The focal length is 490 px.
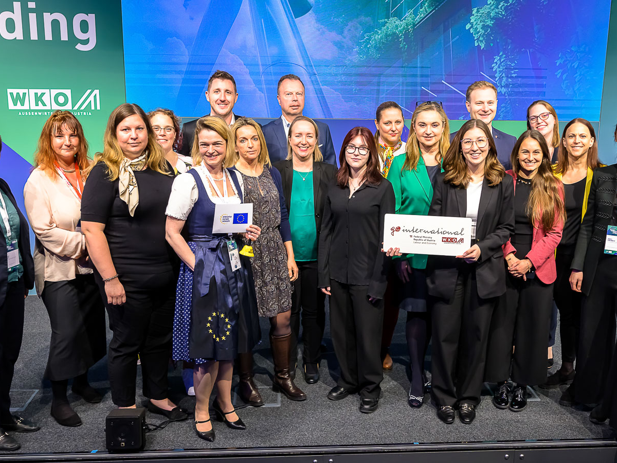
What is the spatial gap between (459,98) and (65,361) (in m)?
4.56

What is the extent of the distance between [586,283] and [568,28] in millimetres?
3708

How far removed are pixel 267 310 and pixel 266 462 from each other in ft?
2.71

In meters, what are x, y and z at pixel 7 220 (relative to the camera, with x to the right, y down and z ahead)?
(-1.63, -0.06, 2.73)

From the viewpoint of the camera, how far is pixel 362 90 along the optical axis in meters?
5.40

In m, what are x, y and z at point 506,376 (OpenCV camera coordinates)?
(1.25, 0.91, 3.06)

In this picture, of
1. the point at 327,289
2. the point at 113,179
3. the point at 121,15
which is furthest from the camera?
the point at 121,15

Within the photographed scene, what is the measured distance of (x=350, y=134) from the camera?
2.95m

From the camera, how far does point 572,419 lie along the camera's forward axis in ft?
9.83

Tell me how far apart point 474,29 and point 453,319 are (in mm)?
3710

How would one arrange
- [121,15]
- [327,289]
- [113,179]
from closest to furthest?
[113,179], [327,289], [121,15]

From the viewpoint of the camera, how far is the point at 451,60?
5.34 meters

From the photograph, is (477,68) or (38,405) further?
(477,68)

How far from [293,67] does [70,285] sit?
11.1ft

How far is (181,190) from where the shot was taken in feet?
8.31

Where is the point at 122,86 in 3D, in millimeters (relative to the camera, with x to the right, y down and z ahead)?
(-1992, -1551, 5324)

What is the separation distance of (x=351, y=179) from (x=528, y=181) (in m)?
1.05

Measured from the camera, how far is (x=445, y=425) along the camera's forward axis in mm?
2934

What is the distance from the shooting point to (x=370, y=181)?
9.73 feet

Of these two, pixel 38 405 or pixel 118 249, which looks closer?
pixel 118 249

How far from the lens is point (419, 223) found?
278 cm

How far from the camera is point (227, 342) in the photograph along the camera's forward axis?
104 inches

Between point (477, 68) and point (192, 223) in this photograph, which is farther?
point (477, 68)
